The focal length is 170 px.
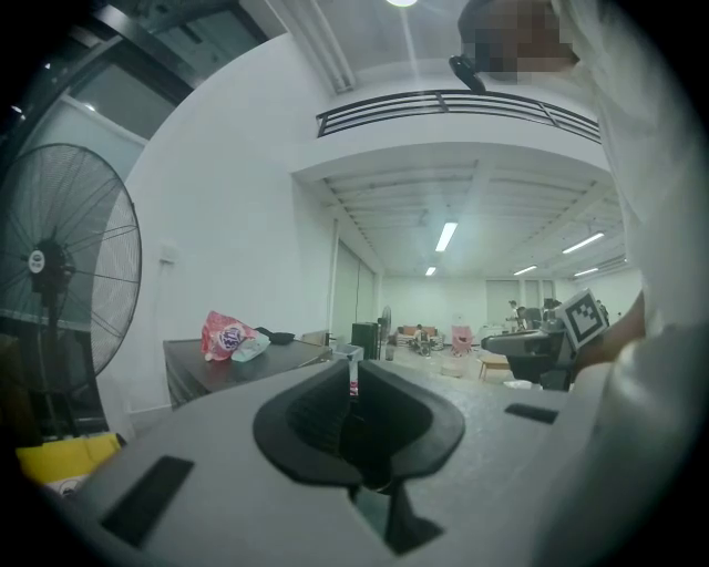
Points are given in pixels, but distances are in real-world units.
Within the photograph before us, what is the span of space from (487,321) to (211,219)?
8259 millimetres

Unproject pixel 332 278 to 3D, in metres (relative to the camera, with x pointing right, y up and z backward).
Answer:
(-0.380, 0.035, -2.631)

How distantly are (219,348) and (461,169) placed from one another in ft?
8.592

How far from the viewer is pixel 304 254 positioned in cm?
192.1

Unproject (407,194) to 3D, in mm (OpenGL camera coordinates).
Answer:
(740, 1276, -2250)

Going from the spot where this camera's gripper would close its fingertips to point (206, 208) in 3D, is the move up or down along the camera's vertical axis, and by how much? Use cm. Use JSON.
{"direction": "up", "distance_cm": 53.1}

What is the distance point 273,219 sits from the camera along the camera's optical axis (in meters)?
1.424

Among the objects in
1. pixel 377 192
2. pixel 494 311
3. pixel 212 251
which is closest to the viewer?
pixel 212 251

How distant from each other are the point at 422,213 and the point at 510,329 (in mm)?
6642

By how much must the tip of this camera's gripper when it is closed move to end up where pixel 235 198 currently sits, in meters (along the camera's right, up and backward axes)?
(-0.927, 0.676, -0.921)

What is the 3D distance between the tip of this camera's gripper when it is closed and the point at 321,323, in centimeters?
236.6

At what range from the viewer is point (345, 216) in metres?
2.883

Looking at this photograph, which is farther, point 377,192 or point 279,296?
point 377,192

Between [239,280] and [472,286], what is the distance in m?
7.196

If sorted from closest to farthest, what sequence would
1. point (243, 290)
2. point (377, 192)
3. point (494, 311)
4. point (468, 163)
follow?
1. point (243, 290)
2. point (468, 163)
3. point (377, 192)
4. point (494, 311)

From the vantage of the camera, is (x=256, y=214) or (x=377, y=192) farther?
(x=377, y=192)

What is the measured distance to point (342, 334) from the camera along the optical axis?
3595 millimetres

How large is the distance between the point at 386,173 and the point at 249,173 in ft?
5.055

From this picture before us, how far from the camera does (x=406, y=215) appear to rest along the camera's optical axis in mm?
2855

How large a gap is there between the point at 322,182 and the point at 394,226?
5.887 ft

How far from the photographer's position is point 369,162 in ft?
4.617

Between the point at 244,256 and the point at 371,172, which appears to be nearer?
the point at 244,256

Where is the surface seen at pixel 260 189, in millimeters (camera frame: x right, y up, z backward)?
(-842, 799, -1247)

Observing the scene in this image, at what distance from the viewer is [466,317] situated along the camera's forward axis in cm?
572.6

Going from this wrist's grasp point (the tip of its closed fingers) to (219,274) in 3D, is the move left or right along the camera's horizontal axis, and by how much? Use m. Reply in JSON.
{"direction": "left", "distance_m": 0.956}

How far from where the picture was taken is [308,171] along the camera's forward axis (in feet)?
5.069

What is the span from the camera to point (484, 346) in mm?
243
